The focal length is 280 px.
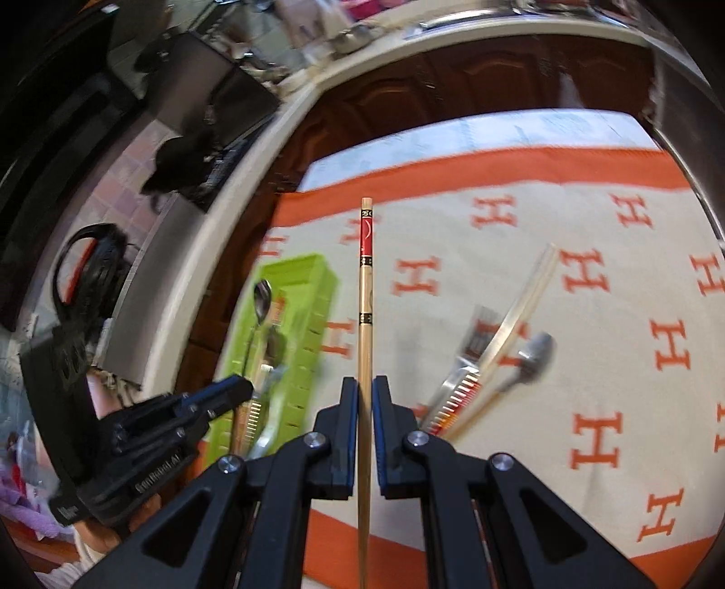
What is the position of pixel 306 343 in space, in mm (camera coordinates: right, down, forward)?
(-60, 33, 284)

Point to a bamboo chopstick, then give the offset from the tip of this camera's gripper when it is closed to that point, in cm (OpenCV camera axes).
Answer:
[366, 281], offset (0.0, -5.2, 0.9)

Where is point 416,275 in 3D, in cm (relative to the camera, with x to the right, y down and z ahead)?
(5.5, -3.8, 28.8)

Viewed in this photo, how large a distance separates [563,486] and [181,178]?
94.9 cm

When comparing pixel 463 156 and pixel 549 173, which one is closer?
pixel 549 173

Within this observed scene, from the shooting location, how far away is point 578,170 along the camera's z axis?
0.228 meters

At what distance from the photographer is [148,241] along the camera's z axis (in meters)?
0.372

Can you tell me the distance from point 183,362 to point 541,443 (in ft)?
1.673

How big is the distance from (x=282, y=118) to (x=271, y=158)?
153 mm

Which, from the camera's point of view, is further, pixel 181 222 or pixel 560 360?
pixel 181 222

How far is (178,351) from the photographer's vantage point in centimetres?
38.1

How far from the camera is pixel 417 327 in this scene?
0.263 m

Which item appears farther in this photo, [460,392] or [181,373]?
[181,373]

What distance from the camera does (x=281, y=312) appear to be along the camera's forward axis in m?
0.369

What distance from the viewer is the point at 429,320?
0.259m

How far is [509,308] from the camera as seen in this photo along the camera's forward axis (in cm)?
22.2

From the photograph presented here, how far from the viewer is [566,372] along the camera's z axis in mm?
175

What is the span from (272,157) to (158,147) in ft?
2.130
